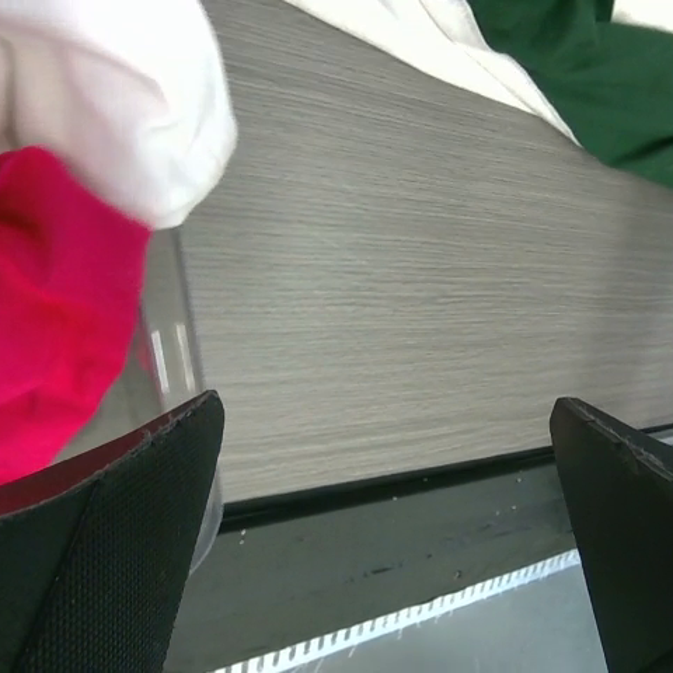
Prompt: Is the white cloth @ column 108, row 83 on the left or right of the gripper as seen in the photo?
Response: left

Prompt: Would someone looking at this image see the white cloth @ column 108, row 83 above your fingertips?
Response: Yes

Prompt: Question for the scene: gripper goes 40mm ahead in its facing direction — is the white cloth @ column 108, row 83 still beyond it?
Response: Yes

